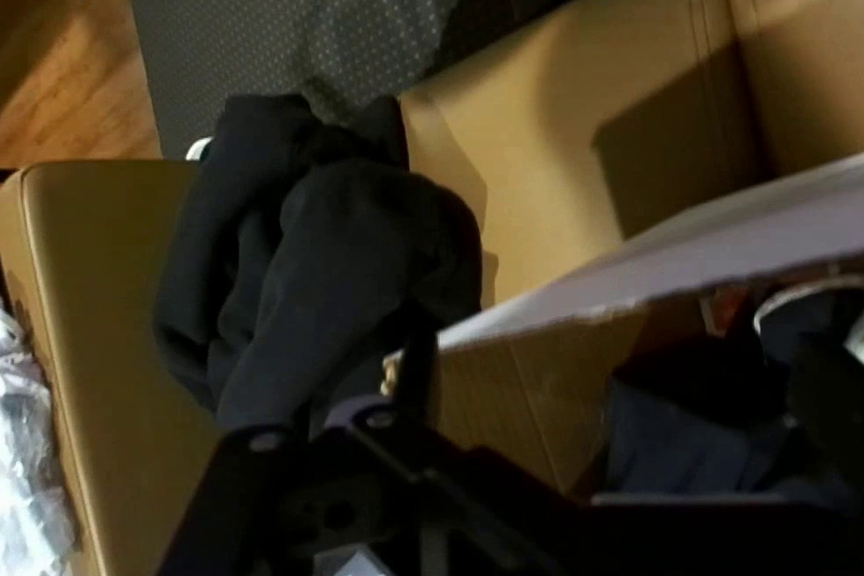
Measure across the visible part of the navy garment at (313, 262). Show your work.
Physical span ≈ 26.4 cm
Endpoints: (166, 260), (480, 266)
Apparent span = √((480 − 166)² + (266 − 260)²) = 314 px
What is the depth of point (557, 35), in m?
0.50
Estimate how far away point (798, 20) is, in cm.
39.2
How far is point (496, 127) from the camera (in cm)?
54.5
